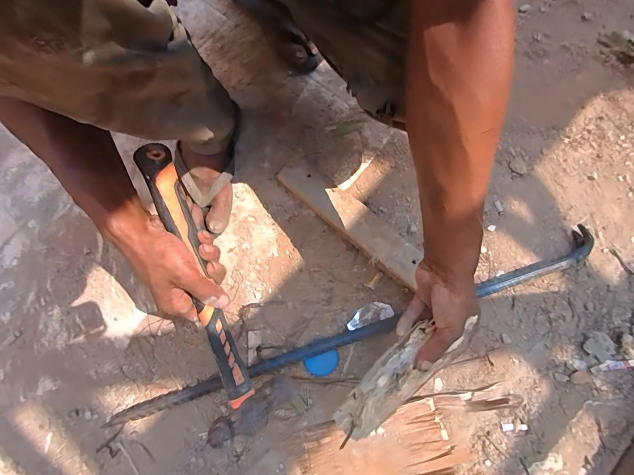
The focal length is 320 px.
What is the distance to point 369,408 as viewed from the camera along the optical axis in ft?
1.249

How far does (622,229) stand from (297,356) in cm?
58.8

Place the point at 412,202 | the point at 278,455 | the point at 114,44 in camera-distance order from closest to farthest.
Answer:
the point at 114,44
the point at 278,455
the point at 412,202

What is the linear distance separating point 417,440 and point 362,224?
32.6cm

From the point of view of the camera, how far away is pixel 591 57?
0.597 m

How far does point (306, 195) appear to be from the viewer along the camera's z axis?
52.7 centimetres

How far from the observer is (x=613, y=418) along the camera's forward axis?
489 millimetres

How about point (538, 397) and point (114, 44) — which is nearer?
point (114, 44)

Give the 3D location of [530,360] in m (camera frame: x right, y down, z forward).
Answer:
(0.338, 0.196, 0.509)

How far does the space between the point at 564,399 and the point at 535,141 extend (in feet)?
1.427

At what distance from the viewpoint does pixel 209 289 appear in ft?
1.191

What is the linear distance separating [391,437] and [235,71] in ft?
2.203

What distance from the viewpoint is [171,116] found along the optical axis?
1.018 feet

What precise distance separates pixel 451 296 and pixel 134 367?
489 millimetres

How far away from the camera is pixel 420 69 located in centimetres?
27.4

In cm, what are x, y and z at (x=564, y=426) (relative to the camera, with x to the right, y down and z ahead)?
(37.9, 29.0, 49.1)

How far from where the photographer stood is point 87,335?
0.519 metres

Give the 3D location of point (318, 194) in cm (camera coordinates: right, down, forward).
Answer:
(0.3, -7.0, 52.4)

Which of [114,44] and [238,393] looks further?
[238,393]

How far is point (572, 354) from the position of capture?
0.513 meters

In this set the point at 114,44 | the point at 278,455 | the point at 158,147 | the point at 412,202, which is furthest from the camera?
the point at 412,202

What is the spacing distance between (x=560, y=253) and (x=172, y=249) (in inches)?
23.41
